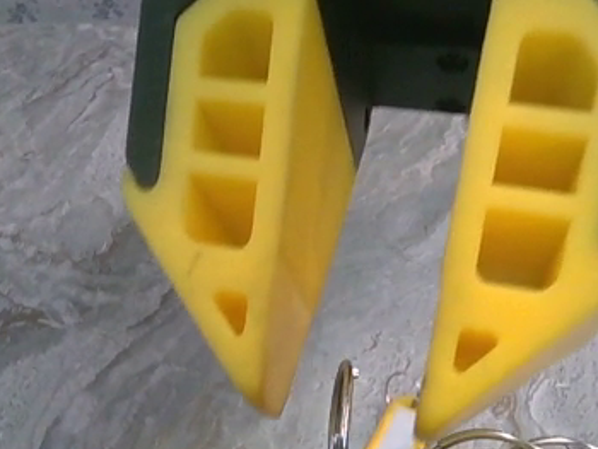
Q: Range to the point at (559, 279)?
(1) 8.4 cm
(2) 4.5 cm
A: 1
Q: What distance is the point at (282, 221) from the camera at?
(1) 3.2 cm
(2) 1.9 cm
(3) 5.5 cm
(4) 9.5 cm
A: 4
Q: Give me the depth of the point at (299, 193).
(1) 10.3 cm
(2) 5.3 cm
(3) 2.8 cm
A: 1
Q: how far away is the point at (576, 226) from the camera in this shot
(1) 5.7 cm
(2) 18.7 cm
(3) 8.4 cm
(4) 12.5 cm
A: 3
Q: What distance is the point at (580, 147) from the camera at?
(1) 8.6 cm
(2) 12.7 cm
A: 1
